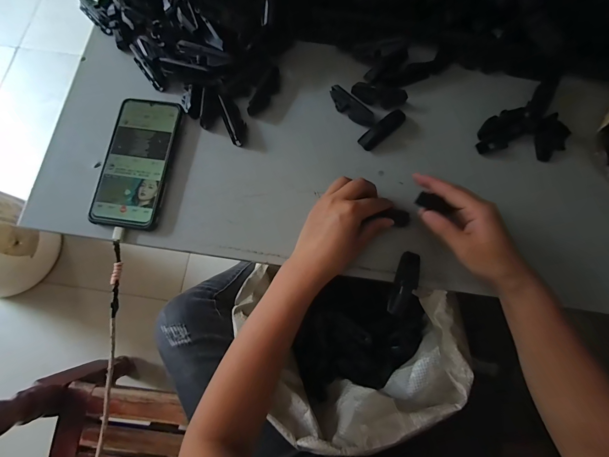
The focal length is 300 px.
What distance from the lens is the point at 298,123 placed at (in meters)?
0.395

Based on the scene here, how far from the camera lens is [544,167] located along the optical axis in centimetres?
39.0

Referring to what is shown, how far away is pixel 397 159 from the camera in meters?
0.387

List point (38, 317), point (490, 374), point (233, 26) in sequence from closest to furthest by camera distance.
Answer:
1. point (233, 26)
2. point (490, 374)
3. point (38, 317)

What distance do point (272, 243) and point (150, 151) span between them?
195 millimetres

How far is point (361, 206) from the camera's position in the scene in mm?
312

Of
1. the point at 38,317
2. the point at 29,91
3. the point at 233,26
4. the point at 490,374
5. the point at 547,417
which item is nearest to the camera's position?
the point at 547,417

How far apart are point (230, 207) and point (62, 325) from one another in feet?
2.888

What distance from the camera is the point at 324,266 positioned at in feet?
1.013

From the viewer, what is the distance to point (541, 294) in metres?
0.283

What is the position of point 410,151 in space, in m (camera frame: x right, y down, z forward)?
(0.140, -0.102, 0.391)

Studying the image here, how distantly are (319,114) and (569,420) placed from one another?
0.425 m

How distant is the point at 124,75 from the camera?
1.354 feet

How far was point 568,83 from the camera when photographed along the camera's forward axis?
15.37 inches

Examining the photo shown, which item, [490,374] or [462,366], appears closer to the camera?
[462,366]

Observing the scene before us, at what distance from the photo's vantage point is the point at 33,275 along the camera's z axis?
857mm

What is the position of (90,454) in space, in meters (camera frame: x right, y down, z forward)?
(-0.394, 0.417, 0.544)

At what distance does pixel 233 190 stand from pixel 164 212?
0.088 m

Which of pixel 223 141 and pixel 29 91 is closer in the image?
pixel 223 141

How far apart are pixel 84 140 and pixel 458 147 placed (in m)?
0.499

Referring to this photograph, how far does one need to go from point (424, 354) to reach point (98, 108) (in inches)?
23.92

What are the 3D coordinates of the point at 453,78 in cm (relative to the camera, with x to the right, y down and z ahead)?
(20.7, -20.9, 41.1)
